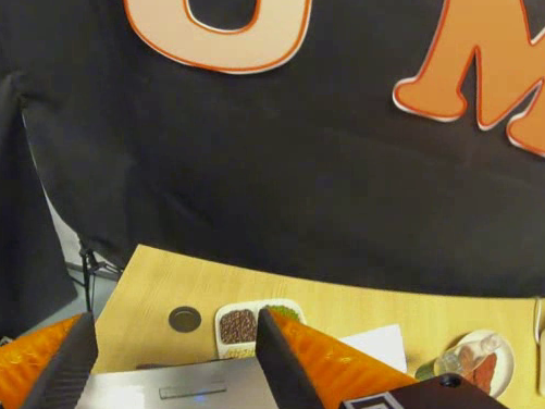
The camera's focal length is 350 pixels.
### Estimate how far from the lens the table at pixel (155, 292) is.
I'd estimate 56.5 centimetres.

### From where this photo was taken, how far away is the divided dish at pixel (248, 323)?
It's 54.9 centimetres away.

### Along the viewing direction, how far away is the point at (89, 110)?
Roughly 58.1 centimetres.

### What is the distance between the camera and the point at (62, 231)?
Depth: 93.7 centimetres.

### Depth estimate for the point at (275, 327), please.
The depth is 13.5 centimetres.

### The point at (8, 23) — depth?
Looks like 42.7 centimetres.

### closer to camera: the point at (391, 387) or the point at (150, 255)?
The point at (391, 387).

